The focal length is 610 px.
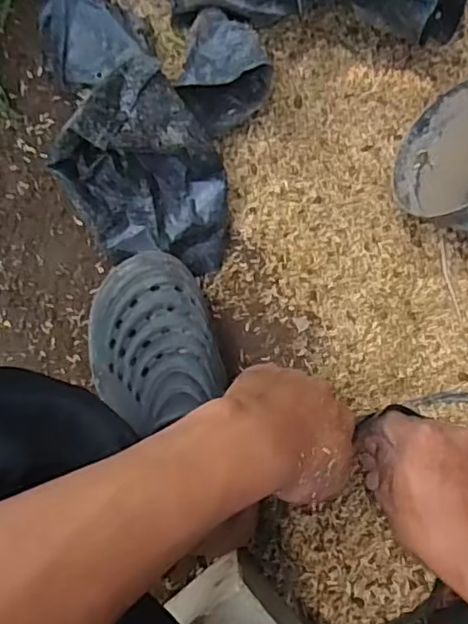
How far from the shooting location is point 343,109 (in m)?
0.61

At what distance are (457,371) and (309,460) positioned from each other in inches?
10.73

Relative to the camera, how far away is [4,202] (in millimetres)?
602

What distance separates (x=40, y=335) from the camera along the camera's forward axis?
594 mm

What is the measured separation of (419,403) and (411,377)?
27 mm

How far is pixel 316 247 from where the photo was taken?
0.59 m

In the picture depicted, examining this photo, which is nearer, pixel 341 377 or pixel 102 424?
pixel 102 424

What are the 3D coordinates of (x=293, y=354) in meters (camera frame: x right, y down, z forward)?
(0.059, 0.042, 0.599)

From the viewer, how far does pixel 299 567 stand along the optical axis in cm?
45.7

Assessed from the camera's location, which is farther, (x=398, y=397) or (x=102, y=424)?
(x=398, y=397)

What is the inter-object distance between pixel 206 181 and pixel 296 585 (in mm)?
350

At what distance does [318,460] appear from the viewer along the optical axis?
352 millimetres

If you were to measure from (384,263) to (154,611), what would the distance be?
1.204ft

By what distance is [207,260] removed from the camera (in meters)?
0.59

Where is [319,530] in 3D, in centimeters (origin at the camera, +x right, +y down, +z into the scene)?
(6.6, 17.0, 46.5)

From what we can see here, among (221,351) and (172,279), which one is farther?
(221,351)

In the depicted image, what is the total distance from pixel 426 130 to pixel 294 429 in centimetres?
35.8

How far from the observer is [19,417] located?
340 mm

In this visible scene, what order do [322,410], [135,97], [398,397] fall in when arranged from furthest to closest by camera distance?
[398,397] → [135,97] → [322,410]

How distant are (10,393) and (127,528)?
0.479ft

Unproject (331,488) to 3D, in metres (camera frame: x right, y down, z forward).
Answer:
(0.059, 0.107, 0.365)

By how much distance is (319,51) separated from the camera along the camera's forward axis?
24.33 inches

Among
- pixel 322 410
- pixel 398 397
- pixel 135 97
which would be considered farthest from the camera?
pixel 398 397
